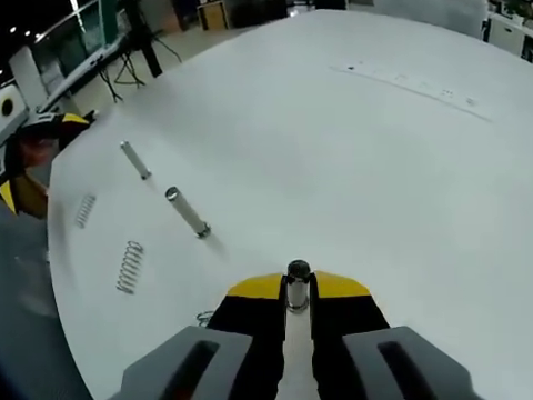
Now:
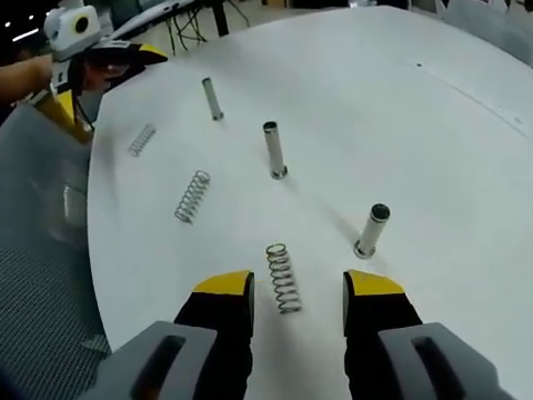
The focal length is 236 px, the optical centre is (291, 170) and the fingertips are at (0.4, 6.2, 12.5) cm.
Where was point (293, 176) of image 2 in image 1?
[216, 233]
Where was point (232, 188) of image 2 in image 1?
[163, 253]
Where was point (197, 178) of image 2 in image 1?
[130, 248]
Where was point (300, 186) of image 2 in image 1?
[225, 242]
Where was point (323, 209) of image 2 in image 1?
[252, 259]
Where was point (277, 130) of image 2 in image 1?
[181, 195]
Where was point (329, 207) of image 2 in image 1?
[258, 254]
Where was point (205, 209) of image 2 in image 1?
[143, 279]
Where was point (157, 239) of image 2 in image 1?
[109, 311]
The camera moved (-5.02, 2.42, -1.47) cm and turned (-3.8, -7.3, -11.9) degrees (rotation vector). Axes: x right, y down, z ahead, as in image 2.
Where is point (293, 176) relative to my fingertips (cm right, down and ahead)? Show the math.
In image 1: (216, 233)
Lens distortion: too large to triangulate
Depth ≈ 21.8 cm
Right of the camera = (x − centre x) × depth / focal length = (293 − 291) × 21.8 / 236 = 0.2 cm
Down from the camera = (y − centre y) × depth / focal length = (176 − 170) × 21.8 / 236 = 0.6 cm
Offset = (right, down, depth) − fingertips = (0.2, 0.6, 21.8) − (0.4, 6.2, 12.5) = (-0.2, -5.6, 9.3) cm
Between the fingers? no
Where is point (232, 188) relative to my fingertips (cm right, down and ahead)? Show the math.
In image 1: (163, 253)
Lens distortion: too large to triangulate
Depth ≈ 21.5 cm
Right of the camera = (x − centre x) × depth / focal length = (232 − 291) × 21.5 / 236 = -5.4 cm
Down from the camera = (y − centre y) × depth / focal length = (188 − 170) × 21.5 / 236 = 1.6 cm
Offset = (right, down, depth) − fingertips = (-5.4, 1.6, 21.5) − (0.4, 6.2, 12.5) = (-5.8, -4.6, 9.0) cm
Between the fingers? no
